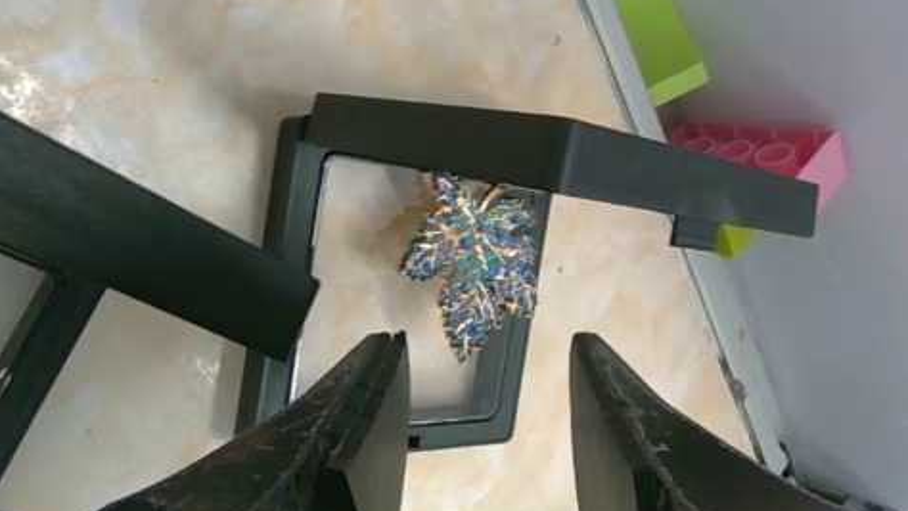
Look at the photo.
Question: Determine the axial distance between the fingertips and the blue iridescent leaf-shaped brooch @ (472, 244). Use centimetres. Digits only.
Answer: 3.6

